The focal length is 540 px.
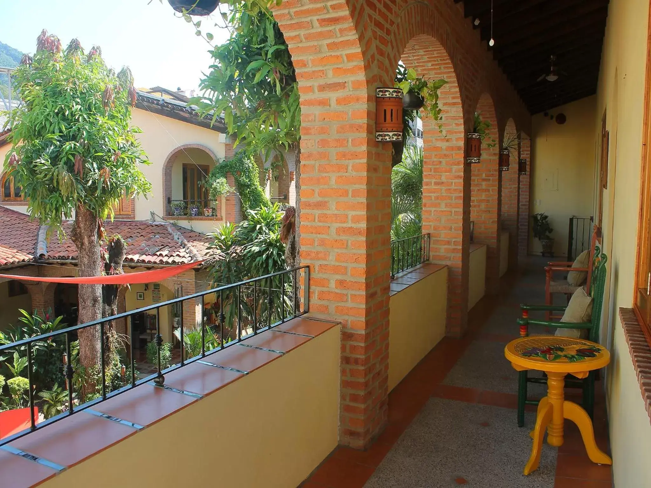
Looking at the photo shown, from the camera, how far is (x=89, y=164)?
8195 millimetres

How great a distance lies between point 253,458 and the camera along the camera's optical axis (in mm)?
2320

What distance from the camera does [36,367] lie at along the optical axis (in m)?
9.27

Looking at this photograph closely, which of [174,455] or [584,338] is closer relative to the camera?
[174,455]

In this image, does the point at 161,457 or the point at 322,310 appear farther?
the point at 322,310

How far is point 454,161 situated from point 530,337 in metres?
2.49

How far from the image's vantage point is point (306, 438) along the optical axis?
2.81 meters

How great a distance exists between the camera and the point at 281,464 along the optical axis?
2.56 metres

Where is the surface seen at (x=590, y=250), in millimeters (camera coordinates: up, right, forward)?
(-67, 2612, 5336)

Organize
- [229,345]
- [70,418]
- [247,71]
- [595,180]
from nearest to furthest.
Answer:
[70,418] → [229,345] → [247,71] → [595,180]

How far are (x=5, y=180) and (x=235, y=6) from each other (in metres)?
8.86

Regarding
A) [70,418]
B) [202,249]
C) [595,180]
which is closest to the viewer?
[70,418]

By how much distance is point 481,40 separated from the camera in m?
6.16

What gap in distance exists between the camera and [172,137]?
13336 millimetres

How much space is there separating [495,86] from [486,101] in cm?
25

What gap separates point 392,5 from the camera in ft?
10.8

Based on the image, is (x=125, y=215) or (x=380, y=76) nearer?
(x=380, y=76)

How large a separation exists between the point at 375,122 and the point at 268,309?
1.21 metres

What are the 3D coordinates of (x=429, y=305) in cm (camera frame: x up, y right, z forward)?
(-55, 94, 491)

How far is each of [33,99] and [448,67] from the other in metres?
6.49

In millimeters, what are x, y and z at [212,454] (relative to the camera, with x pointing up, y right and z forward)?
(-800, -431, 2059)

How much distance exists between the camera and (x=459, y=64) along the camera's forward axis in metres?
5.20

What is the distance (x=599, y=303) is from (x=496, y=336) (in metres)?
2.33
